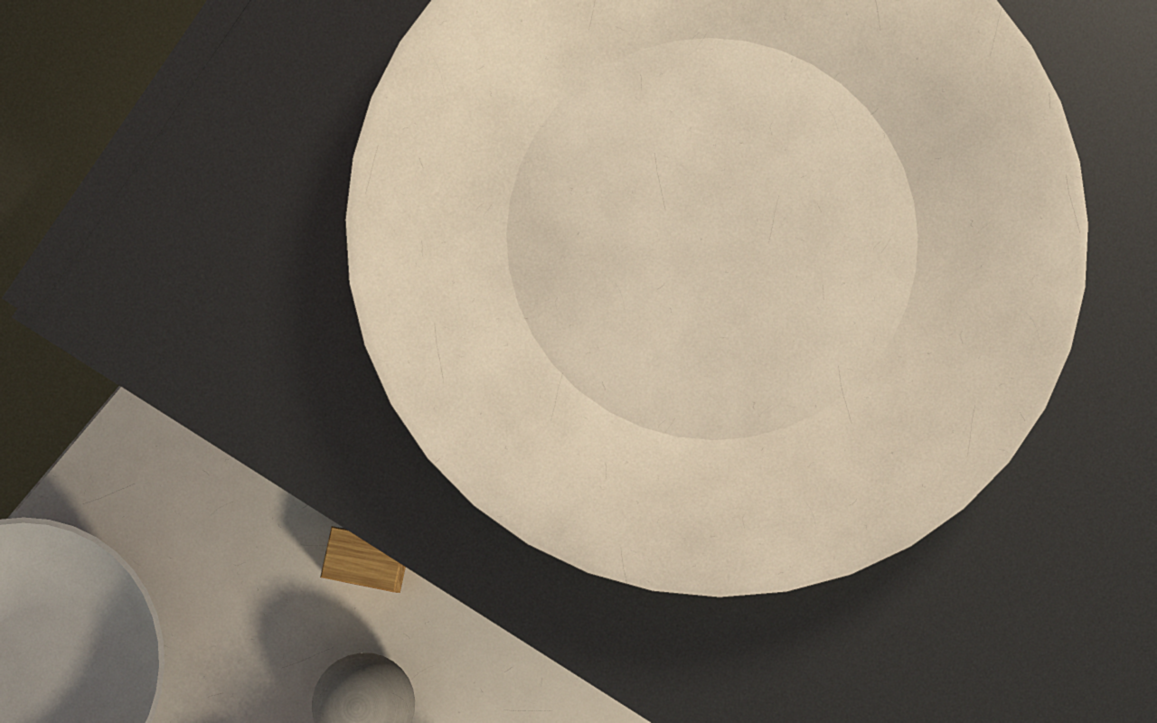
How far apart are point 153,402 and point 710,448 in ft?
0.602

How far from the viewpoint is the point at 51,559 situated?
0.914 m

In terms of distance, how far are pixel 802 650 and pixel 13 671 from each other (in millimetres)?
568

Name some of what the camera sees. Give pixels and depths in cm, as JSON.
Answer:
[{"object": "block", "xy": [360, 563], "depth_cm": 89.7}, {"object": "ball", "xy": [363, 691], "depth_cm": 86.3}]

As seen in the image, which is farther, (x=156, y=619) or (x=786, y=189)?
(x=156, y=619)

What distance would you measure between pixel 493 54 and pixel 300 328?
4.37 inches

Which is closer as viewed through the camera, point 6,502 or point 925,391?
point 925,391

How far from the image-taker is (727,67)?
541 mm

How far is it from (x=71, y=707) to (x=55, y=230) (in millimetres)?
461

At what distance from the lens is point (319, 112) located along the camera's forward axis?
1.779 feet

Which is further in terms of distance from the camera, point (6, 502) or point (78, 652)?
point (6, 502)

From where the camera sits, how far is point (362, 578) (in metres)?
0.896

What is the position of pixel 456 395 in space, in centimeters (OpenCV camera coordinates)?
(-3.9, 1.1, 51.2)

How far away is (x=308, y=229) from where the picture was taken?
53.6cm

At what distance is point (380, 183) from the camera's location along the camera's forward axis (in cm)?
51.8

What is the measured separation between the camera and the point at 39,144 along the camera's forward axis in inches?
40.65

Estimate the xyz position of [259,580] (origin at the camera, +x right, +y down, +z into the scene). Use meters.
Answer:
(-0.184, 0.127, 0.927)

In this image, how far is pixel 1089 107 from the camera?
54.3cm
